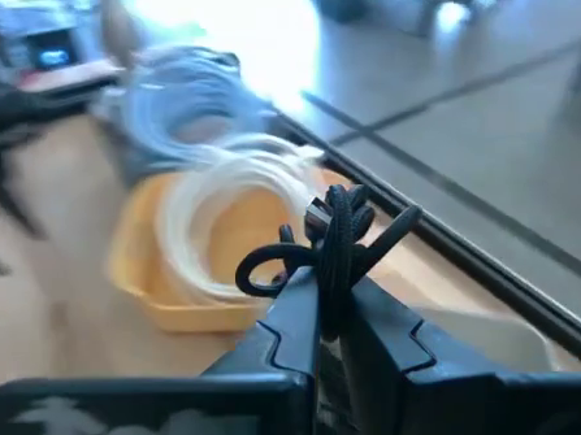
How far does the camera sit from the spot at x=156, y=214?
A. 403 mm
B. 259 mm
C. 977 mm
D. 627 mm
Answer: A. 403 mm
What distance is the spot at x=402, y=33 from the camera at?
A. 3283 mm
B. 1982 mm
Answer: A. 3283 mm
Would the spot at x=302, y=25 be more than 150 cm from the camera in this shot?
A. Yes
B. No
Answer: A. Yes
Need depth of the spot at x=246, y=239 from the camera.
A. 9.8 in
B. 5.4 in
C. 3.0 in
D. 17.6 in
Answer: D. 17.6 in
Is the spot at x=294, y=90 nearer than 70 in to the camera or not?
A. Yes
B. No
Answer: B. No
